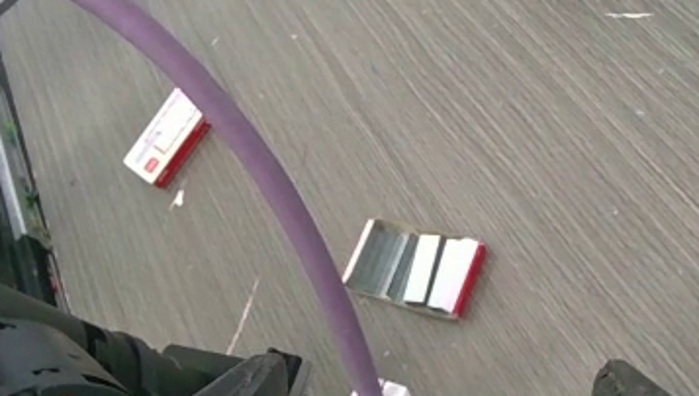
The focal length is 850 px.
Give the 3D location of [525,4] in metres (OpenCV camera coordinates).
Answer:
(0.100, -0.107, 0.475)

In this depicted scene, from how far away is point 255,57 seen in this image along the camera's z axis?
0.577 meters

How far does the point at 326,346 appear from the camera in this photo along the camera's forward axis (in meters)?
0.440

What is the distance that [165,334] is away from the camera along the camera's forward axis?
505 millimetres

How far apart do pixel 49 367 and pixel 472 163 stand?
0.920ft

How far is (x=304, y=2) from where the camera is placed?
0.577 metres

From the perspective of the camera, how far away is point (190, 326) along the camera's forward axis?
0.497m

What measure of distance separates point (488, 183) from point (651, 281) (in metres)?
0.104

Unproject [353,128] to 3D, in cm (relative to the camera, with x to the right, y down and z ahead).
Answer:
(0.4, -4.0, 50.1)

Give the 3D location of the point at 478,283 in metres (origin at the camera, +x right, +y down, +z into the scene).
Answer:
(0.064, 0.042, 0.410)

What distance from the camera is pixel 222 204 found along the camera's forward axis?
1.737ft

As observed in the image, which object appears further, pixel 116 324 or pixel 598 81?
pixel 116 324

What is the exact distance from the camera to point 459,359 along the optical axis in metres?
0.396

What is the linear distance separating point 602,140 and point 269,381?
31.2 centimetres

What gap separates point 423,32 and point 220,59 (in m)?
0.156

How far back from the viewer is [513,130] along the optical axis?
0.440 m

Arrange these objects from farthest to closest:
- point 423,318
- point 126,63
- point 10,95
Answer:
1. point 10,95
2. point 126,63
3. point 423,318

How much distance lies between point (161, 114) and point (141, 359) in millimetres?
311

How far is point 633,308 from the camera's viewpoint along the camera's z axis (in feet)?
1.188

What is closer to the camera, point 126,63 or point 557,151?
point 557,151

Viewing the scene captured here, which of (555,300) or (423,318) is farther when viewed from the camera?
(423,318)

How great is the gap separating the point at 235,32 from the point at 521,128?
0.793ft

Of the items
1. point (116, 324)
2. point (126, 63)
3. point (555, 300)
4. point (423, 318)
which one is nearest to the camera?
point (555, 300)
